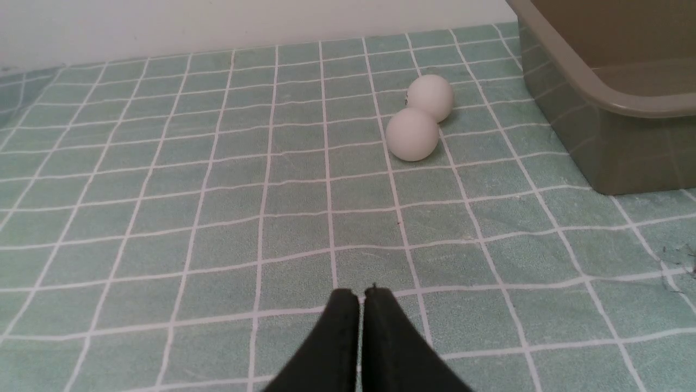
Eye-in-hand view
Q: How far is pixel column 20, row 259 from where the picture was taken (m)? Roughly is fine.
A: 0.33 m
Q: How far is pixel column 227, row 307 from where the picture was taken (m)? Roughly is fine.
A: 0.29 m
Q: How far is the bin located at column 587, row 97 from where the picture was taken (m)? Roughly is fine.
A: 0.27 m
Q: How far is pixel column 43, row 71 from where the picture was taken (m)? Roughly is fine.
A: 0.54 m
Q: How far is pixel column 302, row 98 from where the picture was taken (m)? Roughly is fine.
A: 0.45 m
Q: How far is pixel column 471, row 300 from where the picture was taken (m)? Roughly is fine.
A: 0.28 m
